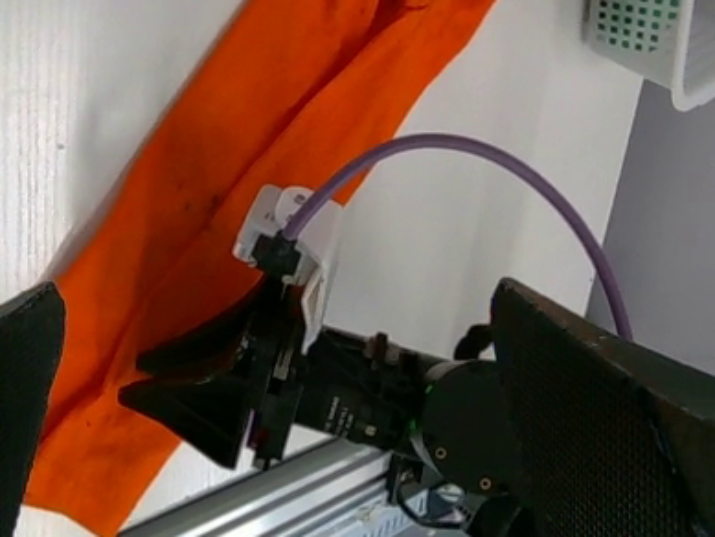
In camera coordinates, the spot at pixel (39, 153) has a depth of 0.343 m.
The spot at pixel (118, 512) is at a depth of 0.457 m.
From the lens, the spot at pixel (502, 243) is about 0.705 m away.
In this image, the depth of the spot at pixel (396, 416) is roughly 0.377 m.
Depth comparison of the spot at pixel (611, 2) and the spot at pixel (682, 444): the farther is the spot at pixel (611, 2).
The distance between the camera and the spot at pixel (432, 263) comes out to 0.633 m.
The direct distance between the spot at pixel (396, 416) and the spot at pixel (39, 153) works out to 0.226 m.
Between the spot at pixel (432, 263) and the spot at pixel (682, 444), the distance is 0.552 m.
